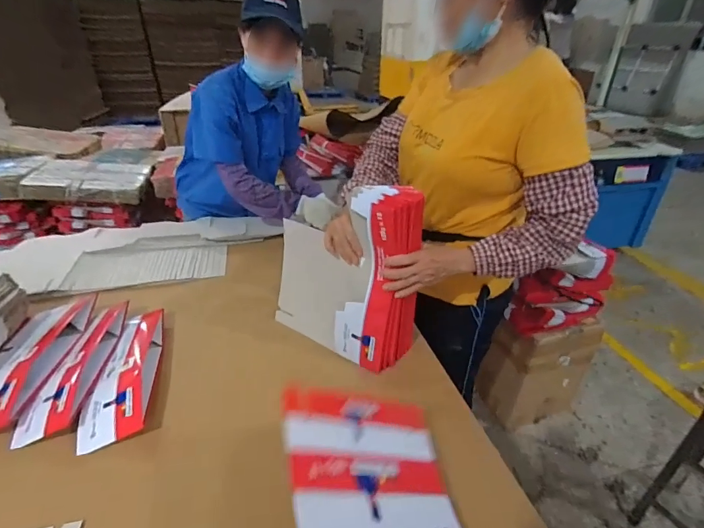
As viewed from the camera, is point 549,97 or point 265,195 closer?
point 549,97

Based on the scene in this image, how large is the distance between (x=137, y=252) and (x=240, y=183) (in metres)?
0.368

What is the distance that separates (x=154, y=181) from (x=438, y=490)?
2052mm

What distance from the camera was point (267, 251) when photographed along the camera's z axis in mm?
1212

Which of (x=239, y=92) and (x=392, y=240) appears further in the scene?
(x=239, y=92)

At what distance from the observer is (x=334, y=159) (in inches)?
75.73

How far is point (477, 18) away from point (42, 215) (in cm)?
248.3

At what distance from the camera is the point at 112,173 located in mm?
2308

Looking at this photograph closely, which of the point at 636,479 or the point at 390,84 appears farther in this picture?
the point at 390,84

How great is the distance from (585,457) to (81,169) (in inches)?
109.29

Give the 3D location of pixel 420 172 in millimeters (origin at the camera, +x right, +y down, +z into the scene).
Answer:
(146, -194, 834)

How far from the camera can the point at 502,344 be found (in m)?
1.410

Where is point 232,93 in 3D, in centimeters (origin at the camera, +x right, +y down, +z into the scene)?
(-34.5, -49.1, 115.0)

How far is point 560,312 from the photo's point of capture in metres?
1.303

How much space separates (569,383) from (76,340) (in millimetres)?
1621

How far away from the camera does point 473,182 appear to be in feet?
2.530

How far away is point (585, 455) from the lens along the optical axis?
1.424 m

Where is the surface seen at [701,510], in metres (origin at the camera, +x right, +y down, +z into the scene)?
(1.094, 0.773, 1.200)

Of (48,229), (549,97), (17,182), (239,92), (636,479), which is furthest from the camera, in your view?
(48,229)

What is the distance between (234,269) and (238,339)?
29.7 cm

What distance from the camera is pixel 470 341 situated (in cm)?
91.9

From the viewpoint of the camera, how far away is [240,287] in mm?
1040

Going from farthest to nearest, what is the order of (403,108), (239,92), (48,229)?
(48,229), (239,92), (403,108)
